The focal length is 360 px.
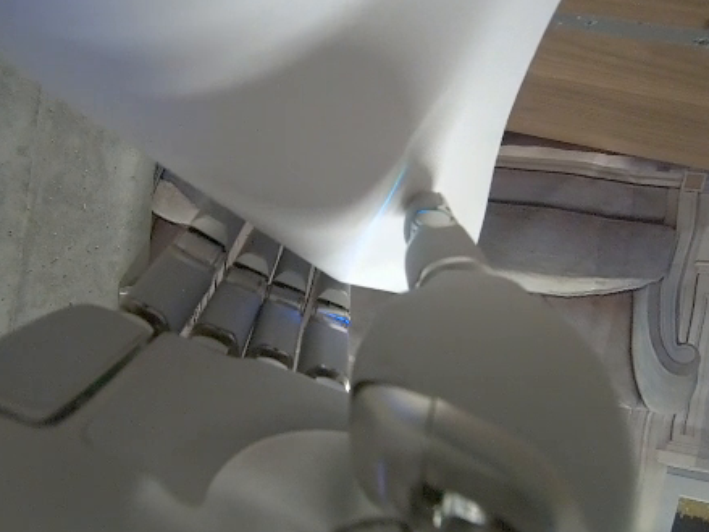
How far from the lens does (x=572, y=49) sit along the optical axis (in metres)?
0.353

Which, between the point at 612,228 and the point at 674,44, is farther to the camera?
the point at 612,228

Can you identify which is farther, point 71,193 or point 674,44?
point 71,193

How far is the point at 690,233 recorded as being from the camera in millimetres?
578

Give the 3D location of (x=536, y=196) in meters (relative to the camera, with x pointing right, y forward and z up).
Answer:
(0.269, 0.570, 0.096)

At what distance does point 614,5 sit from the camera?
29.4 cm

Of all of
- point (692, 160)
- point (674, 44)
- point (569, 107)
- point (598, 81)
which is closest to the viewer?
point (674, 44)

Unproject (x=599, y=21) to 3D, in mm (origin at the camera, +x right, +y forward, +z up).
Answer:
(195, 314, 181)

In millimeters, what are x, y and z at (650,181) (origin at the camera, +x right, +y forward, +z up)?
(431, 579, 114)

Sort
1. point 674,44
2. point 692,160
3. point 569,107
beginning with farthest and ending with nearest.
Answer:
1. point 692,160
2. point 569,107
3. point 674,44

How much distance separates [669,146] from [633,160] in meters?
0.061

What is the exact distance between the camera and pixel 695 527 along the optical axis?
0.582m

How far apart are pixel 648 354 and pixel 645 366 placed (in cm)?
1.6

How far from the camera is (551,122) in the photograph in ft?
1.676

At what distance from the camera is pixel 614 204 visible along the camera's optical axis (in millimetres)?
578

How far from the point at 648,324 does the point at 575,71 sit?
391 millimetres

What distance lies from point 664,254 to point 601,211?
0.108 meters

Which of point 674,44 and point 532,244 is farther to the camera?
point 532,244

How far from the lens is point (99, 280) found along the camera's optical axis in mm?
563

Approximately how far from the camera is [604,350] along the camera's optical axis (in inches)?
23.10

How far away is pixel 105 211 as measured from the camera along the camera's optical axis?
0.548 m

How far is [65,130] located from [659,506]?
3.281 feet

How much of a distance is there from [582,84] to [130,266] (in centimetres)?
72.1
